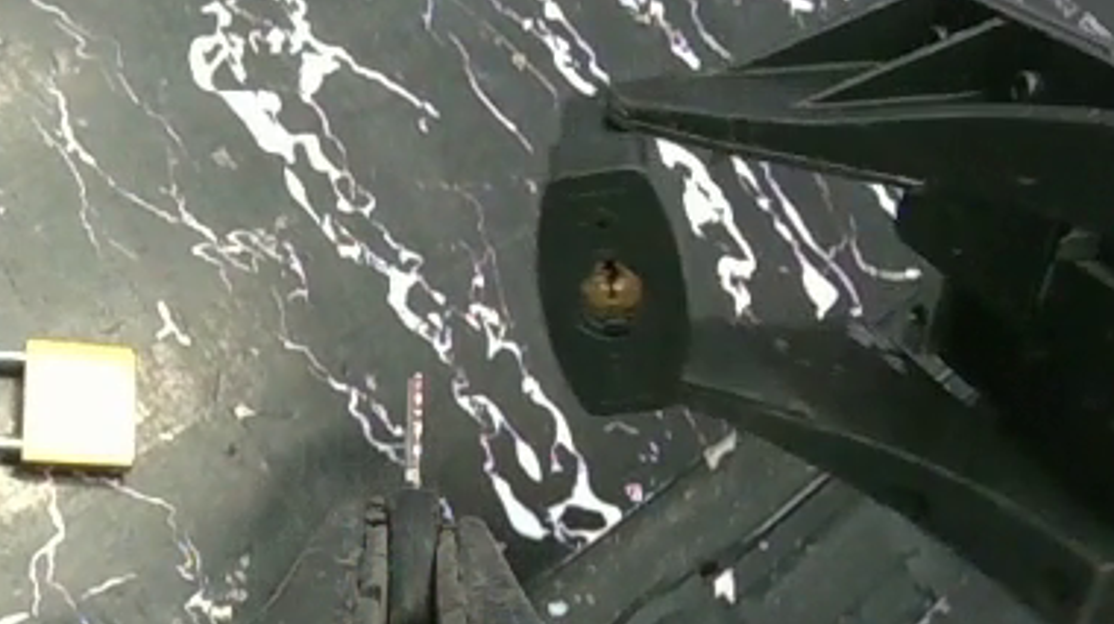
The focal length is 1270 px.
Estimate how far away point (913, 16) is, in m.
0.270
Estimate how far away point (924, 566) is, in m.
0.488
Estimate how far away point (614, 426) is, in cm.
44.8
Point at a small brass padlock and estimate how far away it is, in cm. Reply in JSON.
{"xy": [77, 373], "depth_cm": 36.1}
